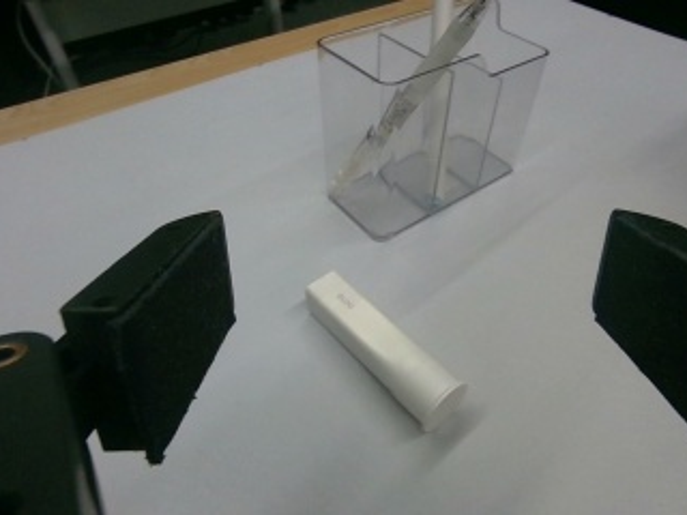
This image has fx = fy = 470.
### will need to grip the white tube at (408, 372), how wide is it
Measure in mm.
about 23 mm

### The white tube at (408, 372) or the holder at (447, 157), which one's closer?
the white tube

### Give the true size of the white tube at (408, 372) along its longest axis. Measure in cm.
about 9.0 cm

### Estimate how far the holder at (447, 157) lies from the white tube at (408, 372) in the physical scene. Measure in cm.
about 13.2 cm

